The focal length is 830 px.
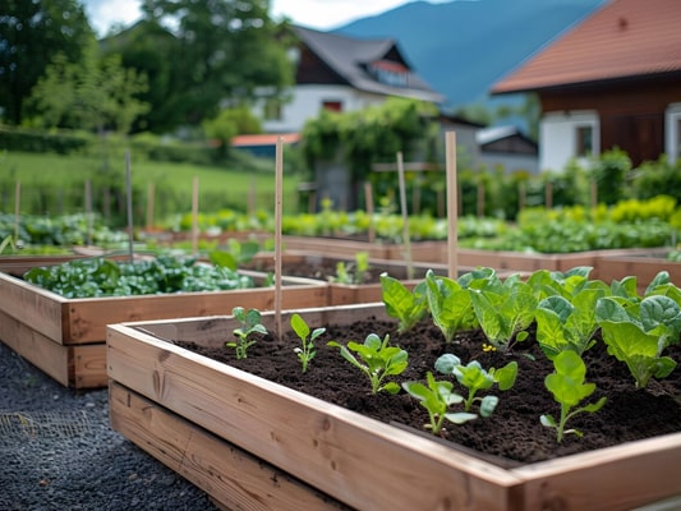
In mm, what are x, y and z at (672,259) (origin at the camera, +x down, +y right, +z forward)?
(26, 1914, 4762)

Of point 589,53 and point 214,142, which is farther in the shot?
point 214,142

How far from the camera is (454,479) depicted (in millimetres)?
1433

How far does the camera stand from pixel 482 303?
234 cm

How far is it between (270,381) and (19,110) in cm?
297

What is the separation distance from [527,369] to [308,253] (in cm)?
389

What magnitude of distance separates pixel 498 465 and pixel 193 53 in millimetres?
22102

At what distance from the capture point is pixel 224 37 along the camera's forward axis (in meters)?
23.5

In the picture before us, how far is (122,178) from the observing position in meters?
8.99

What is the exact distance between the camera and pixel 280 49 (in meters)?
25.0

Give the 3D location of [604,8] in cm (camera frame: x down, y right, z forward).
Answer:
(-142, 152, 476)

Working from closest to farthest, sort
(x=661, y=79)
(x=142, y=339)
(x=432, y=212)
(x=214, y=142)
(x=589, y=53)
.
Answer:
(x=142, y=339) → (x=661, y=79) → (x=589, y=53) → (x=432, y=212) → (x=214, y=142)

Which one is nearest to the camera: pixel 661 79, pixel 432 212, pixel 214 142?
pixel 661 79

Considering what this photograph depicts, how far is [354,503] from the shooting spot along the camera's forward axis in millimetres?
1693

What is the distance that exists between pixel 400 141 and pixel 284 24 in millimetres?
12363

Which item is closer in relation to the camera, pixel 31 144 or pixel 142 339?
pixel 142 339

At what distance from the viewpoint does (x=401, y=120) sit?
14.3 meters

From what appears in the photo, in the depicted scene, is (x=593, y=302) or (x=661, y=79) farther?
(x=661, y=79)

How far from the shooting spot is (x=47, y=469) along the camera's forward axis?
9.14ft

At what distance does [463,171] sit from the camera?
13.3 metres

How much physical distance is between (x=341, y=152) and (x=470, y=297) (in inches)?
507

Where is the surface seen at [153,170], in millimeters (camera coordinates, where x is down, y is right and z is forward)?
(-1460, -3205, 14239)

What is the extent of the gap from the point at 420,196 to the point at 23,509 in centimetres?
1122
